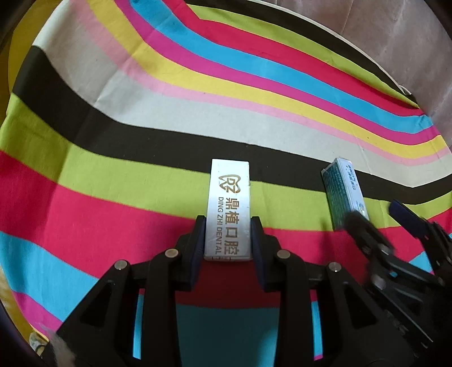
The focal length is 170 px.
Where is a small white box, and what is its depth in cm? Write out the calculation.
Pixel: (228, 242)
Opposite edges: (207, 210), (249, 210)
Apparent size = 249 − 207 = 42 px
Physical size ≈ 2.8 cm
Depth = focal length × physical size ÷ apparent size = 170 × 2.8 ÷ 42 = 11.3 cm
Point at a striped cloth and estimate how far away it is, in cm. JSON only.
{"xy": [127, 96], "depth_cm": 16.2}
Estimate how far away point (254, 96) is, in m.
0.229
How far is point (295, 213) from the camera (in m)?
0.147
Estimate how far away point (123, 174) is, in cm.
13.4
